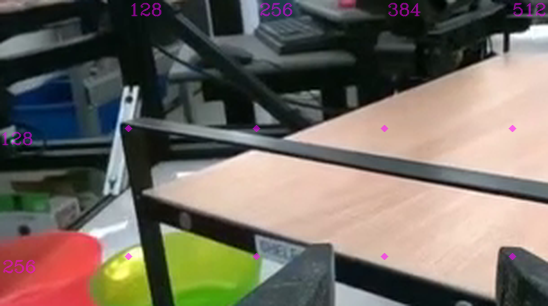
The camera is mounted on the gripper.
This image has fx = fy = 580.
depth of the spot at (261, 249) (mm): 240
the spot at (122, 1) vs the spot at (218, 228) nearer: spot at (218, 228)
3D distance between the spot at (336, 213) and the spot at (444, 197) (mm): 47
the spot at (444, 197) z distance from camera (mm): 241
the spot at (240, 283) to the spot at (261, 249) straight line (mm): 202
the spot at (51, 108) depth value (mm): 2620
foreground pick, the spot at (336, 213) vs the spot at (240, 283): spot at (336, 213)
